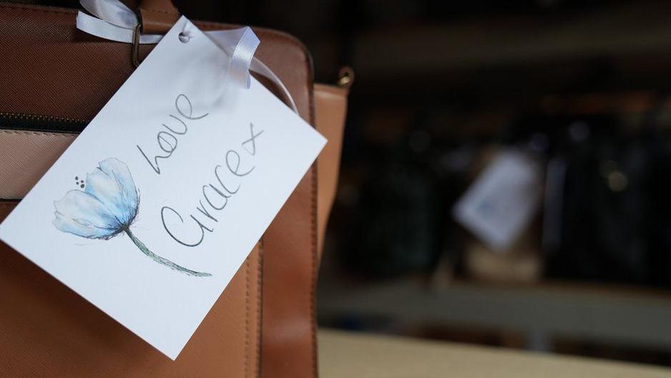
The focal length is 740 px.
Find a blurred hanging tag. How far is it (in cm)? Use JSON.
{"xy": [501, 200], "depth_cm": 94.7}
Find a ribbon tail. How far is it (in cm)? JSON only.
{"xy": [111, 30], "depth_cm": 40.3}
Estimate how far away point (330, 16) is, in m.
1.137
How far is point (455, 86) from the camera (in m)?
1.146
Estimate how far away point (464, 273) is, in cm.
101.7
